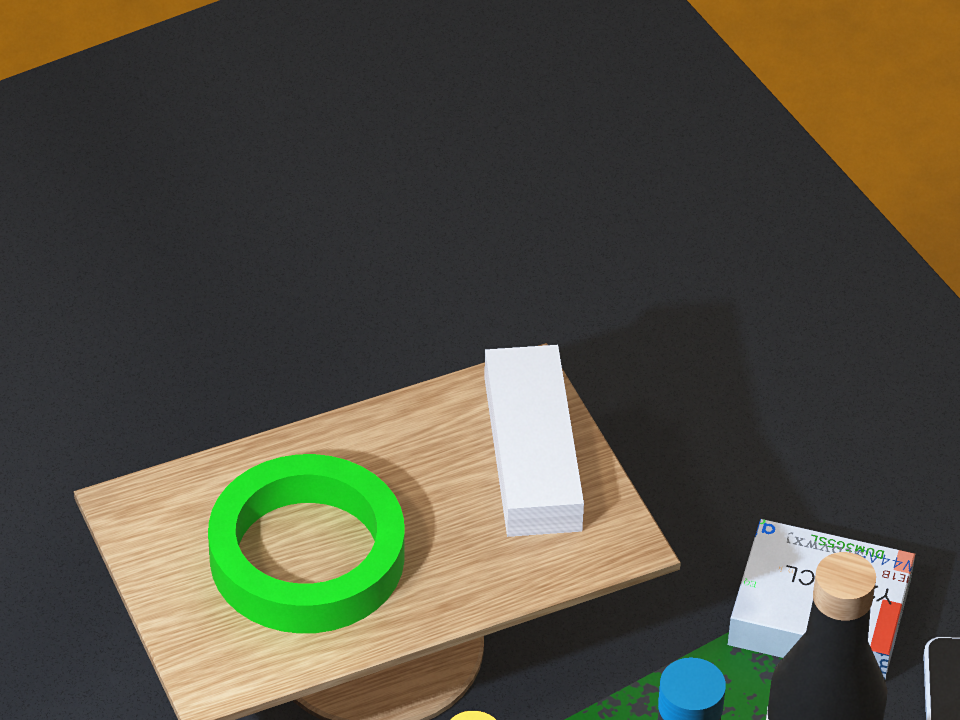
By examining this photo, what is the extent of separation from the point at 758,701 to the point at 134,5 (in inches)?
76.67

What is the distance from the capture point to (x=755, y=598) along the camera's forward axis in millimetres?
1988

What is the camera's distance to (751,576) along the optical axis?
1999 mm

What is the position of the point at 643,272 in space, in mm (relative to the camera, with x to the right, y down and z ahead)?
(102, -55, 2197)

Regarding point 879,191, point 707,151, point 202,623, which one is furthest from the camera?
point 879,191

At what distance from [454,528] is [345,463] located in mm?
69

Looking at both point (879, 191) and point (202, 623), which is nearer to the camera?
point (202, 623)

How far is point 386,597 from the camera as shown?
6.165 feet

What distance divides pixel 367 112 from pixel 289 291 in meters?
0.17

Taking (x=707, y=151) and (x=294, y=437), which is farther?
(x=707, y=151)

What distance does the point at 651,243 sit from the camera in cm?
221.4

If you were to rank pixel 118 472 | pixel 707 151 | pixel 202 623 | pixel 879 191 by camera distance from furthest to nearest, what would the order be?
pixel 879 191
pixel 707 151
pixel 118 472
pixel 202 623

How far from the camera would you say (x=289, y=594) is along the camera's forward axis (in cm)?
185.2

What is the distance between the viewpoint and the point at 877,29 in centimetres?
375.1

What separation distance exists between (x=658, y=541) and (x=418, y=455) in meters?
0.14

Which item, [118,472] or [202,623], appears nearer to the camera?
[202,623]

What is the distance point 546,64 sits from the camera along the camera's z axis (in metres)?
2.32

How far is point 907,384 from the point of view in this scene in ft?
7.01

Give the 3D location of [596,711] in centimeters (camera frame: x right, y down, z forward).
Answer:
(6.5, 19.7, 196.6)

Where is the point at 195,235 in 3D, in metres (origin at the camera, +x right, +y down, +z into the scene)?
(-0.179, -0.079, 2.213)

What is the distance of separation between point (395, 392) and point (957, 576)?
347 mm

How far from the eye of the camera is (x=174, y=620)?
1.87 meters

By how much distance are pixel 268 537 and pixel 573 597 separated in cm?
17.0
